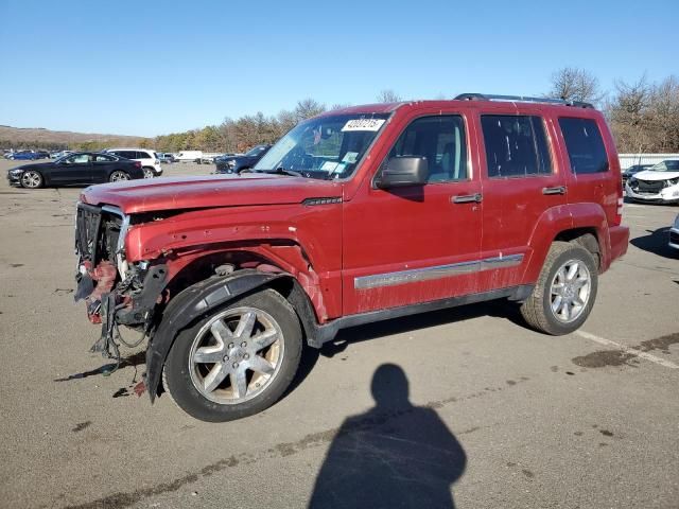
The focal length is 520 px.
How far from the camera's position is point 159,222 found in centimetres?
312

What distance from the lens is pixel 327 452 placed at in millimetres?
3100

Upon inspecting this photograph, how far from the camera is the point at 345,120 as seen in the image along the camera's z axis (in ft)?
14.4

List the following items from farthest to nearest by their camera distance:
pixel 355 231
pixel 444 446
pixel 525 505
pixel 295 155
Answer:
pixel 295 155 → pixel 355 231 → pixel 444 446 → pixel 525 505

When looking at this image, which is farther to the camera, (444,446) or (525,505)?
(444,446)

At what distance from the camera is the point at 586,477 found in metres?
2.85

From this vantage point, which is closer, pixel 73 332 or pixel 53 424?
pixel 53 424

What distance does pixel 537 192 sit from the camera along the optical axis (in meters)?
4.58

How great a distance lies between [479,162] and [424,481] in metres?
2.56

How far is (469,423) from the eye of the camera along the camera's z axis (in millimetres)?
3422

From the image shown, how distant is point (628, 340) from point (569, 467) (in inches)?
100

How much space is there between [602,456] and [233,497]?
2120mm

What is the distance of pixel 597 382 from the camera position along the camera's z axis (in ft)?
13.3

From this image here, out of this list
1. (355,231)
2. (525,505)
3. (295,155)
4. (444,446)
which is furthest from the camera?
(295,155)

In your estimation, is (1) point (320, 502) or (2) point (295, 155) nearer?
(1) point (320, 502)

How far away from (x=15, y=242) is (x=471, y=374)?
9024mm

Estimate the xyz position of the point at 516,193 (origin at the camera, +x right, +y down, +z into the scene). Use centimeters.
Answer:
(151, -52, 444)

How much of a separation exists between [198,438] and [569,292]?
3704 millimetres

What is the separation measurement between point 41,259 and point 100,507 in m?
6.74

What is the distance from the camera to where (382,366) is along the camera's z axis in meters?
4.31

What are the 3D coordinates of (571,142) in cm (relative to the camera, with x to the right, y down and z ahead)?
(221, -107, 497)

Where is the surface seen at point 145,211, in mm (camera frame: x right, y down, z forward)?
(-1151, -255, 3094)

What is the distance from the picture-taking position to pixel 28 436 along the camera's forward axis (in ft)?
10.6
